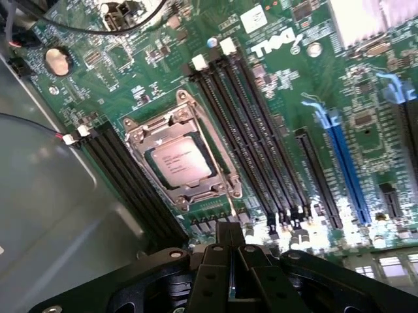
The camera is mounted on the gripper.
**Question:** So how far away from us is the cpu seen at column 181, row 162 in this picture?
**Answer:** Close to 213 mm.

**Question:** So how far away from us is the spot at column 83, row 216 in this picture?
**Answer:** Close to 227 mm.

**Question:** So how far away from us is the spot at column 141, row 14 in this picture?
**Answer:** Close to 171 mm.

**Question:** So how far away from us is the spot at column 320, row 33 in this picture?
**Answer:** Close to 153 mm.

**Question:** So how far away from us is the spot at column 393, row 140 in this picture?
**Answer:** Close to 173 mm.

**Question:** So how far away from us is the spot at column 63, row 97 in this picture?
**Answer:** Close to 221 mm.

